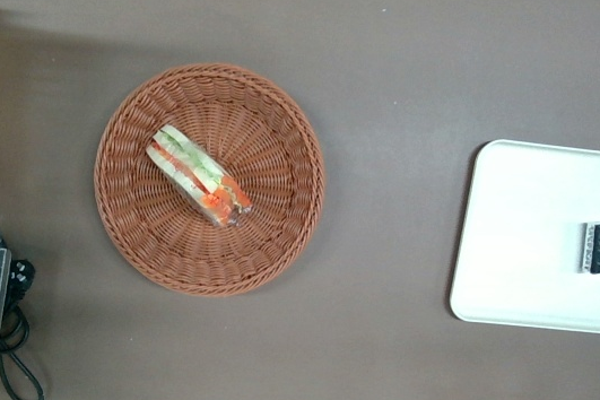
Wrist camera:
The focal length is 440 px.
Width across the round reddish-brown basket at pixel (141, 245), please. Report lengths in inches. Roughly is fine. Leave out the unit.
12
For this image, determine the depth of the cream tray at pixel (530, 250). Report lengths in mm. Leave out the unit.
642
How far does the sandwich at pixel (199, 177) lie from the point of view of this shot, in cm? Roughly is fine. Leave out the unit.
49
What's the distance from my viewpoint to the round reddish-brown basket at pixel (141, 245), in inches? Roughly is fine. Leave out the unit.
23
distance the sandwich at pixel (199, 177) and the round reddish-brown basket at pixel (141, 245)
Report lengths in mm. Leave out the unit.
155
